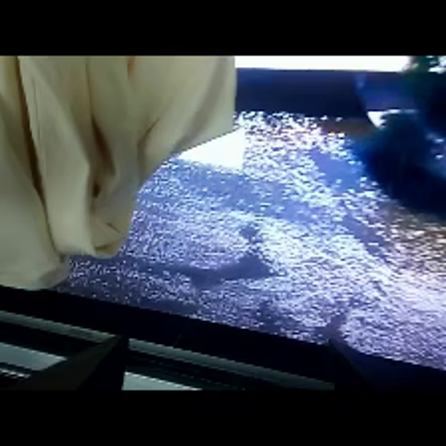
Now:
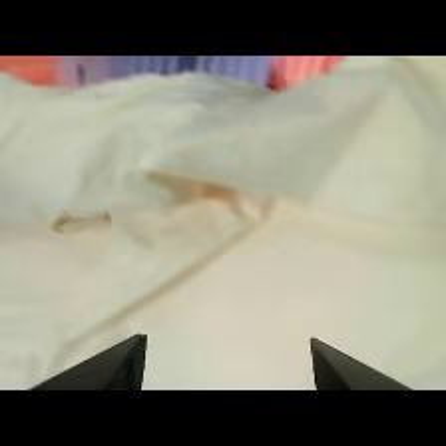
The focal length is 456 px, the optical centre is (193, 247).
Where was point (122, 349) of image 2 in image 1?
on the gripper
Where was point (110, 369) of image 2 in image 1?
on the gripper
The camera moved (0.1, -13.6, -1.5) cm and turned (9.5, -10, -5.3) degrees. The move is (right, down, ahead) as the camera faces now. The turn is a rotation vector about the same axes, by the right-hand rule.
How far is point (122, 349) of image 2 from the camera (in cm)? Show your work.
Match in image 1: it moves with the camera, so can't triangulate
Depth by eye ≈ 14.6 cm
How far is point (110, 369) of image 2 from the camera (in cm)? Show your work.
Match in image 1: it moves with the camera, so can't triangulate
Depth by eye ≈ 12.9 cm
